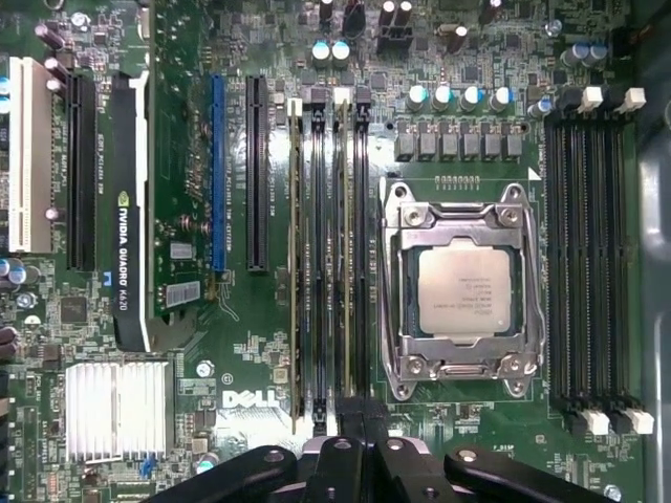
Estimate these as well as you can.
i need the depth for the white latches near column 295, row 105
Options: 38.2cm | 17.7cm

17.7cm

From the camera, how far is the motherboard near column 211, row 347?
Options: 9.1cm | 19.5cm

19.5cm

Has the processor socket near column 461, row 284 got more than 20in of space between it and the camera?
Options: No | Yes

No

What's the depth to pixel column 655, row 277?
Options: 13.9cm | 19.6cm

19.6cm

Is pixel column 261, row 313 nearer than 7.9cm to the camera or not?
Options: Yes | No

No

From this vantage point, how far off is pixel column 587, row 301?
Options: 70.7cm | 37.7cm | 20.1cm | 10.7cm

20.1cm

